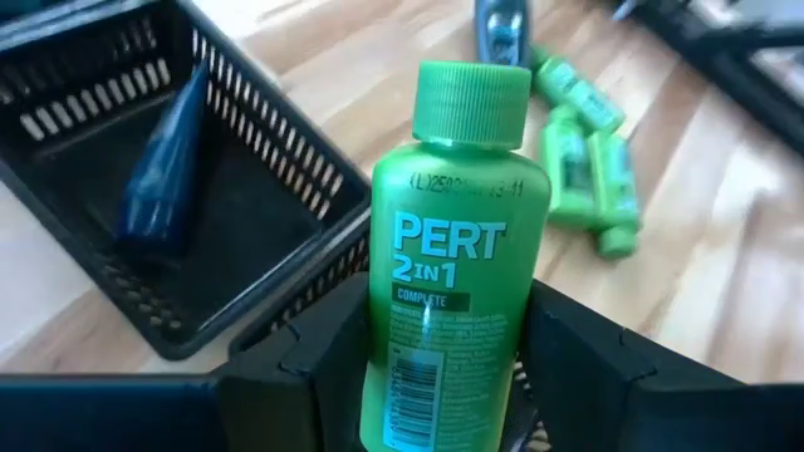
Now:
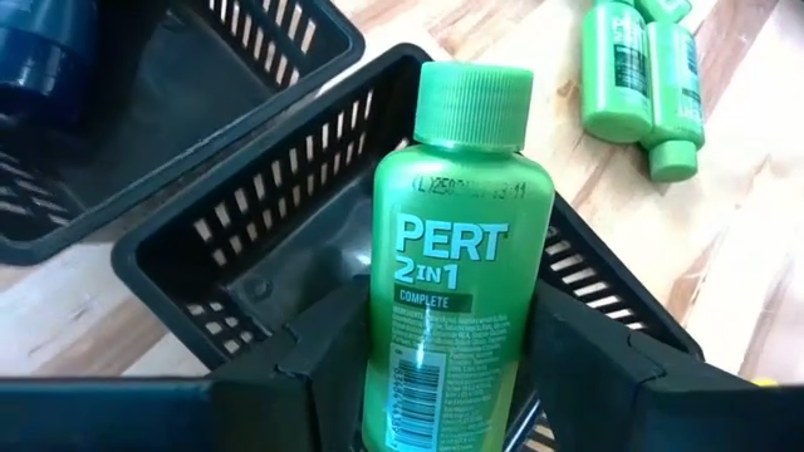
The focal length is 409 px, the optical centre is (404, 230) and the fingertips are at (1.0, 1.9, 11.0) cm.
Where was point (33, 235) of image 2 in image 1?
[182, 339]
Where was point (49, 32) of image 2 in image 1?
[166, 196]
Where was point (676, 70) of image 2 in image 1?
[614, 172]
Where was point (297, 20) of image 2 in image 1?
[329, 173]
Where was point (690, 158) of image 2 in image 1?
[631, 240]
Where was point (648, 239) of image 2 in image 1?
[603, 307]
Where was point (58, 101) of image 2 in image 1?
[171, 242]
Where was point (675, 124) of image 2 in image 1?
[617, 214]
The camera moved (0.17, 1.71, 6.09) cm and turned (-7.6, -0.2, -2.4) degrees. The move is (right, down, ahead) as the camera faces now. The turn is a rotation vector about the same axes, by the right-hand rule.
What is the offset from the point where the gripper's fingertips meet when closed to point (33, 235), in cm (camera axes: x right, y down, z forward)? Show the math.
In image 1: (182, 339)
Lens distortion: small
With the camera's turn undone = (182, 339) rotated by (7.6, 0.2, 2.4) degrees = (186, 273)
Shift in x = 186 - 33 = 153 px
Pixels from centre = 186 - 404 = -218 px
Depth = (focal length * move right - pixels from centre * move ahead) / shift = (409 * 0.17 - (-218) * 6.09) / 153 = (69.53 - (-1327.62)) / 153 = 1397.15 / 153 = 9.1 cm
Right of the camera = (x - centre x) * depth / focal length = (33 - 404) * 9.1 / 409 = -8.3 cm
Down from the camera = (y - centre y) * depth / focal length = (235 - 230) * 9.1 / 409 = 0.1 cm
Offset = (right, down, depth) - fingertips = (-8.3, 0.1, 9.1) - (1.0, 1.9, 11.0) = (-9.3, -1.8, -1.9) cm
Is that point where the fingertips would close? no
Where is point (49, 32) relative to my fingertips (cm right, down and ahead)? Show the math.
In image 1: (166, 196)
Lens distortion: small
With the camera's turn undone = (166, 196) rotated by (7.6, 0.2, 2.4) degrees = (166, 130)
Shift in x = 166 - 49 = 117 px
Pixels from centre = 166 - 404 = -238 px
Depth = (focal length * move right - pixels from centre * move ahead) / shift = (409 * 0.17 - (-238) * 6.09) / 117 = (69.53 - (-1449.42)) / 117 = 1518.95 / 117 = 13.0 cm
Right of the camera ~ -11.4 cm
Down from the camera ~ -6.4 cm
Offset = (right, down, depth) - fingertips = (-11.4, -6.4, 13.0) - (1.0, 1.9, 11.0) = (-12.4, -8.3, 2.0) cm
Is that point where the fingertips would close? no
